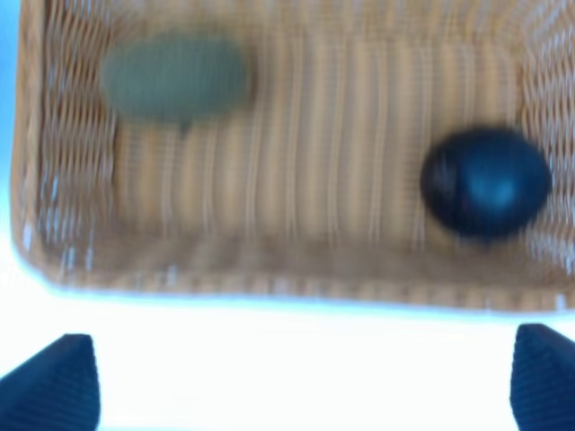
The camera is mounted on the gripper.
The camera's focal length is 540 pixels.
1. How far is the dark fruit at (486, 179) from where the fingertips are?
19.1 cm
